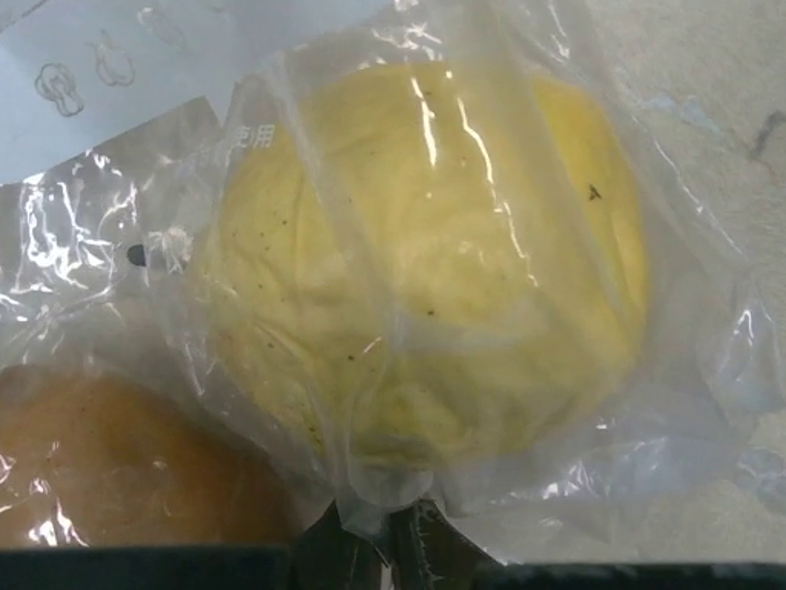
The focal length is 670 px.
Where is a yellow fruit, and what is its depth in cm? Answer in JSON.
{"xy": [424, 298], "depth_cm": 10.1}
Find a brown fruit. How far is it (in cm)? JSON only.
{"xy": [25, 457], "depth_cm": 11.0}
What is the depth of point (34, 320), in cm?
15.3
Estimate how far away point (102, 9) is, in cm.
14.1
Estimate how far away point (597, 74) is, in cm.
15.3
